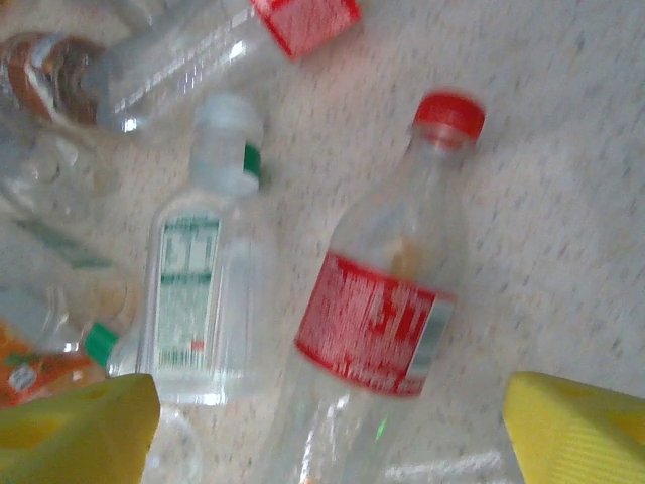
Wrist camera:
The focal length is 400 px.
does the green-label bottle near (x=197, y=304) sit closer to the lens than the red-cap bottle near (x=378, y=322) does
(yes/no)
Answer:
No
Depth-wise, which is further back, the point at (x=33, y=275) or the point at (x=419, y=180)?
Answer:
point at (x=33, y=275)
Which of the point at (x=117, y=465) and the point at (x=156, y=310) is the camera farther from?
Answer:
point at (x=156, y=310)
